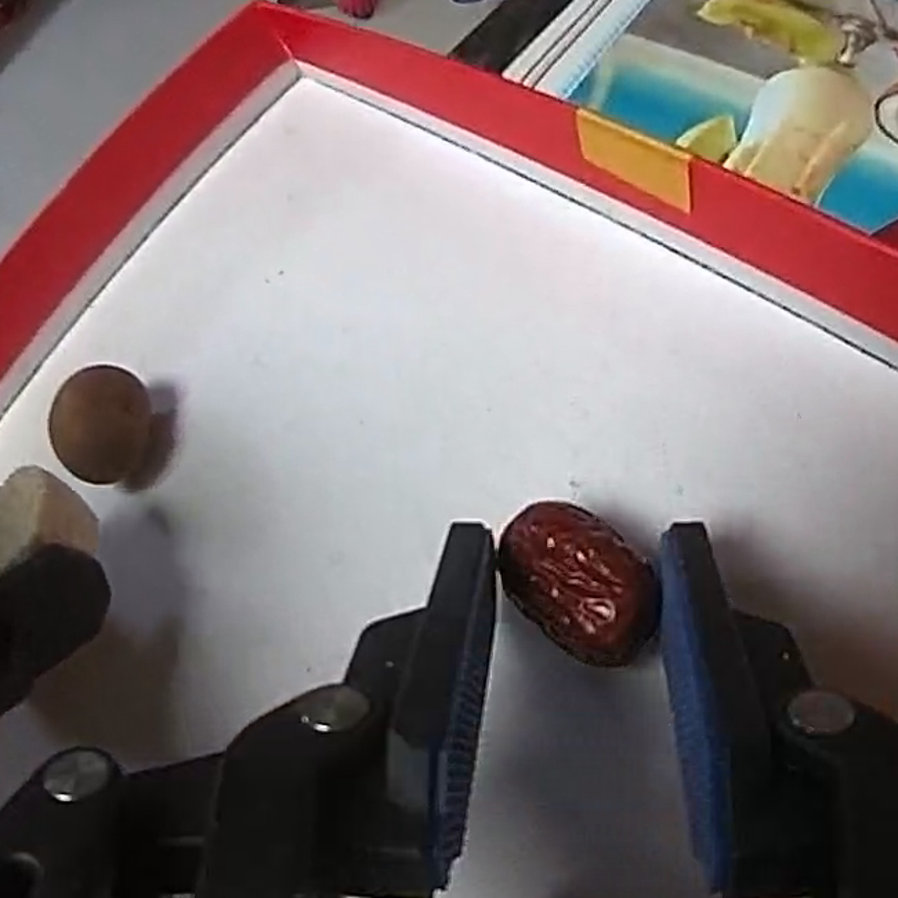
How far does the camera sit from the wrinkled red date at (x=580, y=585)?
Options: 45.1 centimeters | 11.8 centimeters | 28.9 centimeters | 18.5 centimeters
11.8 centimeters
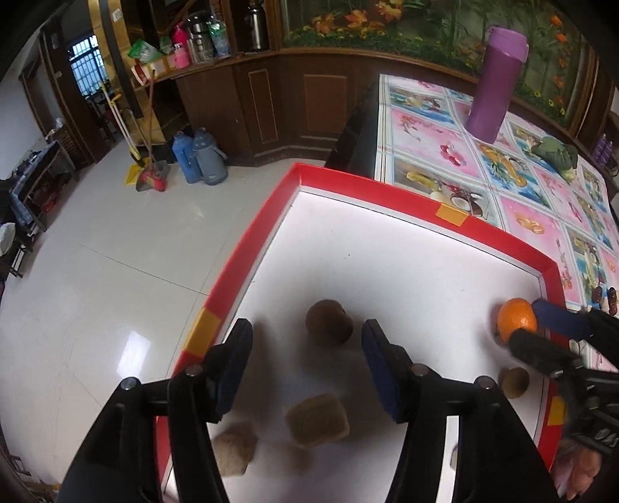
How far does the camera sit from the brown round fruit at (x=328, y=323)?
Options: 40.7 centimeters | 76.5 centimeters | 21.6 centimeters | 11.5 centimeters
11.5 centimeters
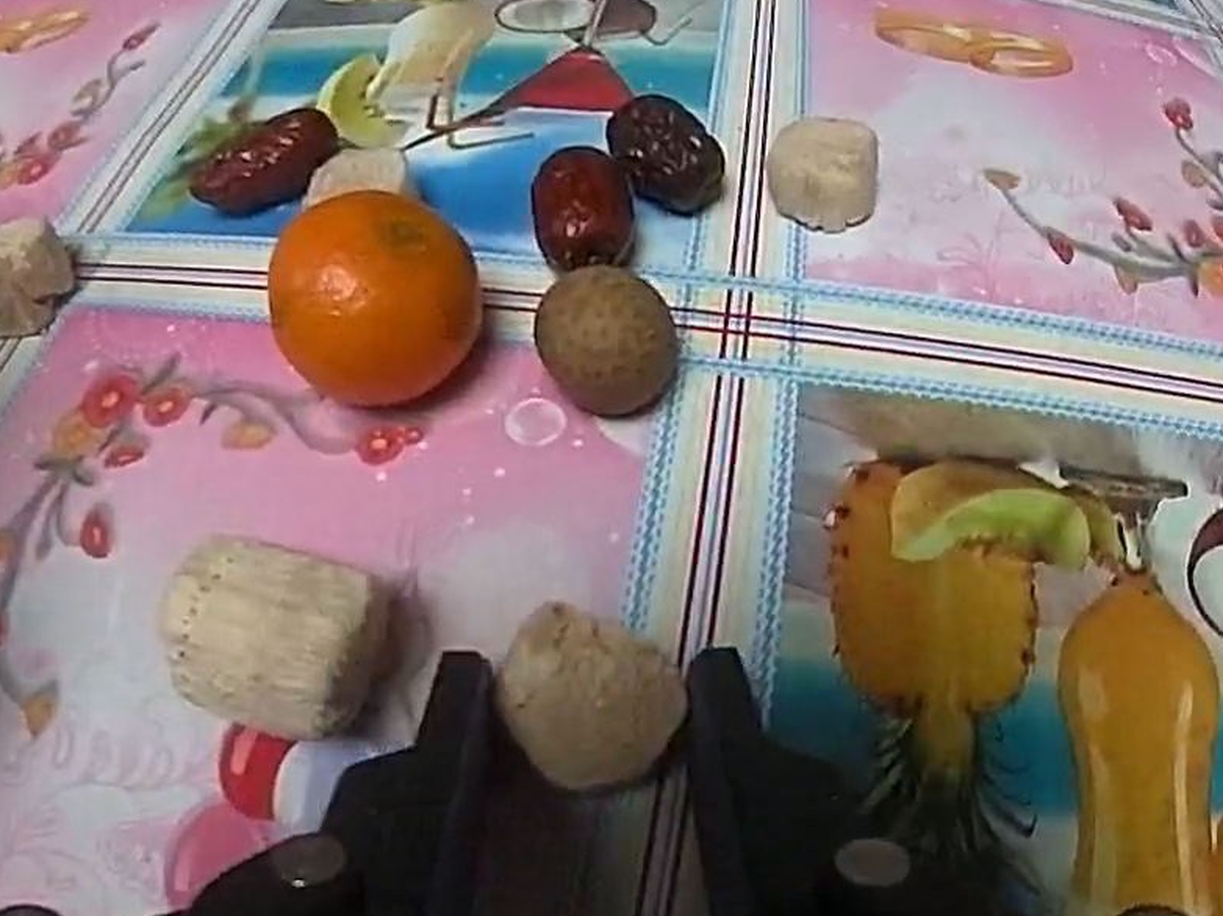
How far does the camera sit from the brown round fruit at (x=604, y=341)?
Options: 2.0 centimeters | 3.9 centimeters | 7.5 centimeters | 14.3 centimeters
14.3 centimeters
